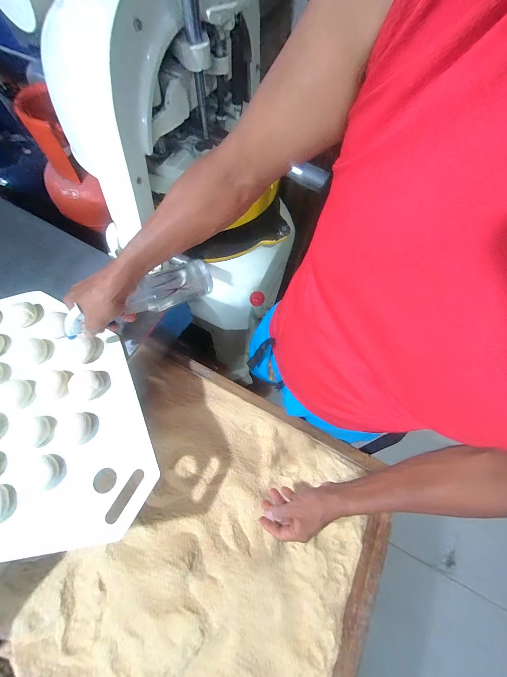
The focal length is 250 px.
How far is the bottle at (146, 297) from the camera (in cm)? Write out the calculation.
Endpoints: (66, 335), (208, 267)
True size ≈ 27.3 cm
Size in pixels = √((208 - 66)² + (335 - 267)²) = 157 px
Distance = focal length × true size / size in pixels = 250 × 27.3 / 157 = 43.5 cm
